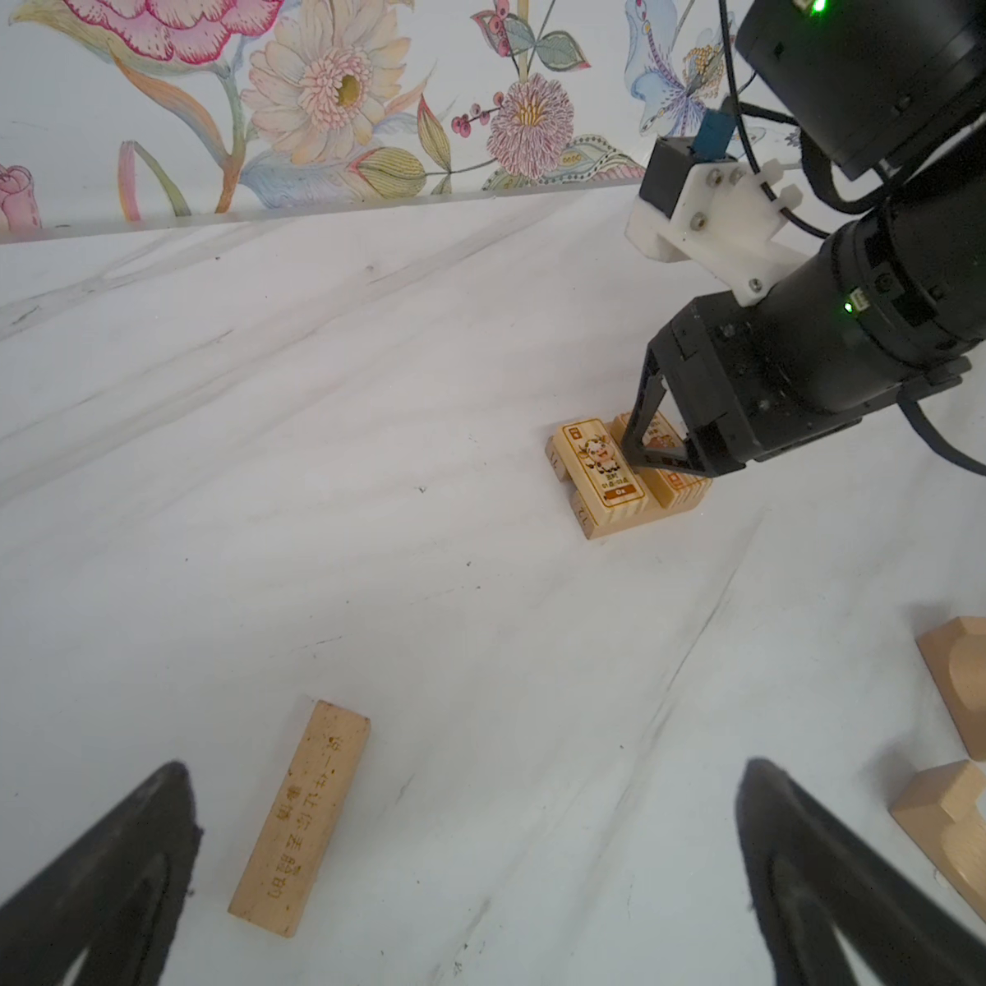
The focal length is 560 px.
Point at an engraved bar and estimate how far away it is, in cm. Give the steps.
Pixel: (301, 819)
Edges: (272, 805), (333, 831)
Size in pixels = √((333 - 272)² + (831 - 805)²) = 66 px
Actual size ≈ 2.6 cm
Depth = focal length × actual size / size in pixels = 560 × 2.6 / 66 = 22.1 cm
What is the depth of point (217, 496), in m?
0.31
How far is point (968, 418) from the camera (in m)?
0.41
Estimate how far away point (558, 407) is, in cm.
37.7
